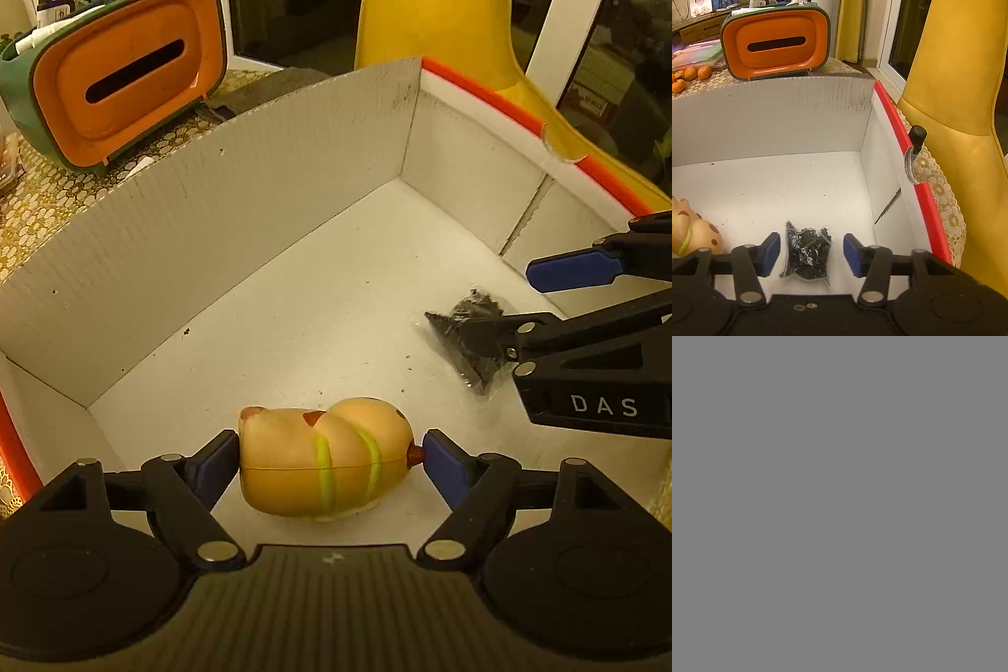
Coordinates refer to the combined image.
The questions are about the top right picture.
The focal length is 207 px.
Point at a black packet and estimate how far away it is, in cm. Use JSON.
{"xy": [807, 251], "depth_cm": 17.6}
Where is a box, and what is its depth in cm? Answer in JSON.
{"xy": [889, 111], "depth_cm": 15.3}
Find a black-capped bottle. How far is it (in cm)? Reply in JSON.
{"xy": [917, 139], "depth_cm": 20.7}
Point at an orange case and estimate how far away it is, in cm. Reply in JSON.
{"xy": [775, 47], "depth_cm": 29.5}
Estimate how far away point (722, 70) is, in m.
0.402
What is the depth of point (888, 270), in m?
0.072
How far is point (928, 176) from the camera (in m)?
0.246
